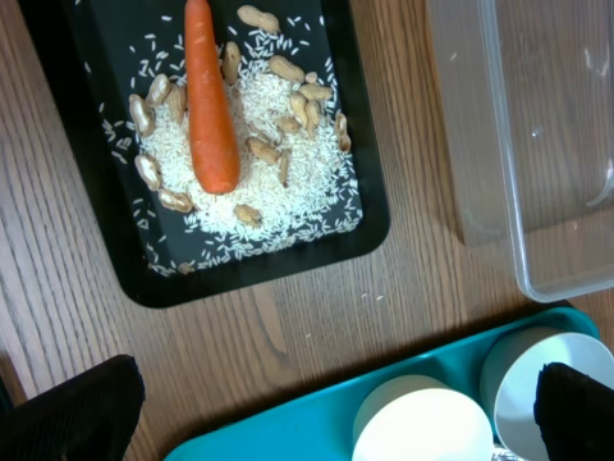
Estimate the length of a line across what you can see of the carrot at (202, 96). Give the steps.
True size ≈ 2.4 cm
Endpoints: (188, 99), (225, 93)
Size in the image = √((225 − 188)² + (99 − 93)²) = 37 px
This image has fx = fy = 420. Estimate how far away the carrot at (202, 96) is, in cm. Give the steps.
Depth = focal length × true size ÷ size in the image = 420 × 2.4 ÷ 37 = 27.2 cm
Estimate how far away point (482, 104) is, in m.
0.255
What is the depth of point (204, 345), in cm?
32.6
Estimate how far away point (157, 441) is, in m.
0.332
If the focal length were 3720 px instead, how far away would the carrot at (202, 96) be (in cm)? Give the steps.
Depth = focal length × true size ÷ size in the image = 3720 × 2.4 ÷ 37 = 241.3 cm
